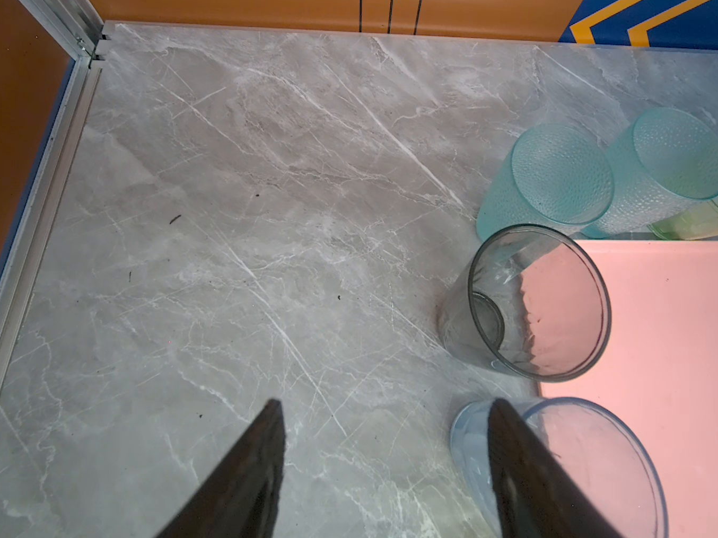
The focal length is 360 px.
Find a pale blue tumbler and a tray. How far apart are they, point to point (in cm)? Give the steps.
Pale blue tumbler: at (667, 158), depth ≈ 27.5 cm
Tray: at (706, 377), depth ≈ 32.9 cm
Gap in the image plane ≈ 19.6 cm
Depth gap = 32.9 - 27.5 = 5.4 cm
Total distance = √(gap in the image plane² + depth gap²) = √(19.6² + 5.4²) = 20.3 cm
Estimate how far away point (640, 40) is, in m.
0.503
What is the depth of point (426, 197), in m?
0.372
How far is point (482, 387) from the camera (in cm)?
31.1
